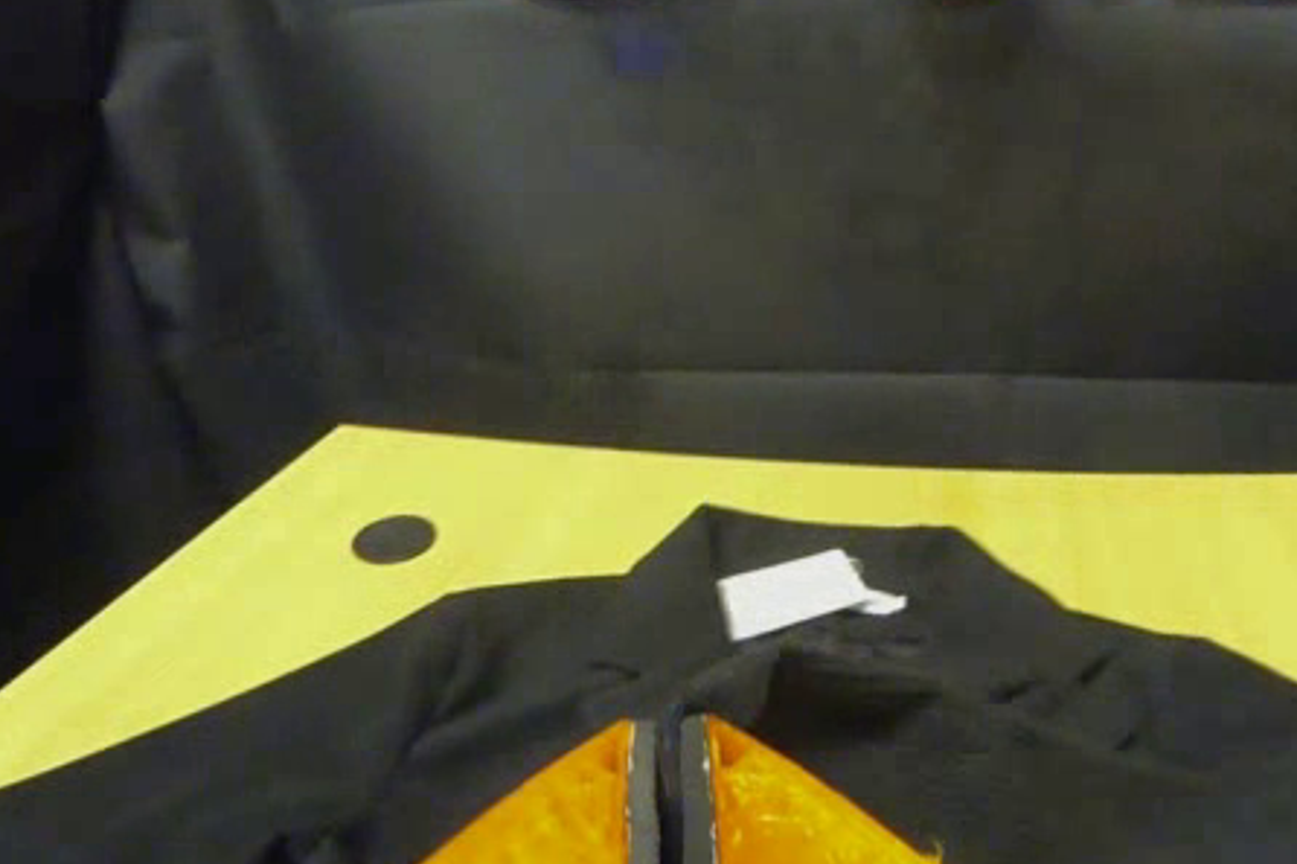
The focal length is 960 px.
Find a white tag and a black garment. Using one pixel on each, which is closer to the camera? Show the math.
White tag: at (798, 589), depth ≈ 46.8 cm
Black garment: at (1121, 778), depth ≈ 29.7 cm
Compare the depths: 29.7 < 46.8
Closer: black garment
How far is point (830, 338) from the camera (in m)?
0.764
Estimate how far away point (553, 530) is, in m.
0.552
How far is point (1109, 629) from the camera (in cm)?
39.6
